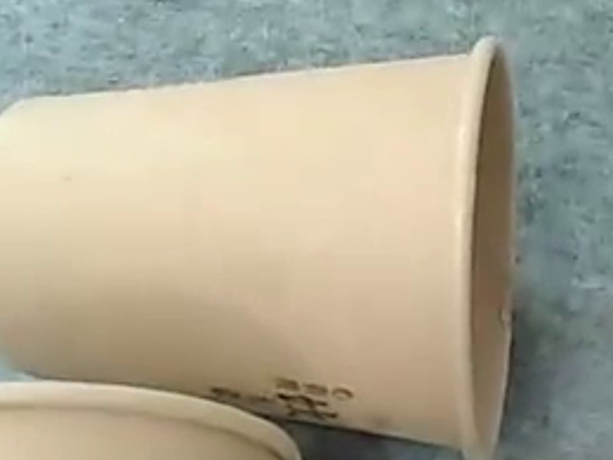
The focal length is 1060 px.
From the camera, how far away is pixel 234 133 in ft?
0.540

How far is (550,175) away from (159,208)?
0.094m

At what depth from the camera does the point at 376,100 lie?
6.18 inches

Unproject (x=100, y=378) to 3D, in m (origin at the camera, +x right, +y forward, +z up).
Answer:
(-0.034, 0.182, -0.025)

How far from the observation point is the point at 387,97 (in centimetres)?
15.6

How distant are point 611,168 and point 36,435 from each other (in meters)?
0.138

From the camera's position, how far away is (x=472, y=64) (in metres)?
0.155

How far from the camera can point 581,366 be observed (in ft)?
0.650

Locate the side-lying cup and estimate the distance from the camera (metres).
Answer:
(239, 248), 0.158 metres

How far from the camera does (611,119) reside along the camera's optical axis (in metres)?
0.229

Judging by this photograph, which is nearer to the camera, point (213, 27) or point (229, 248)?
point (229, 248)

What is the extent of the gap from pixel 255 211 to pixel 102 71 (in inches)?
4.30

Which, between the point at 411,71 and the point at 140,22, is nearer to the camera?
the point at 411,71

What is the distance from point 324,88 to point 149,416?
5.8 centimetres

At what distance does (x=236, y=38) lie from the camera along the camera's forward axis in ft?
0.841

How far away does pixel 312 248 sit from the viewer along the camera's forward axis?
153 mm

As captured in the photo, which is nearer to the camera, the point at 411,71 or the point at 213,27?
the point at 411,71

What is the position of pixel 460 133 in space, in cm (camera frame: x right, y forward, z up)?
(2.1, 14.6, 1.3)
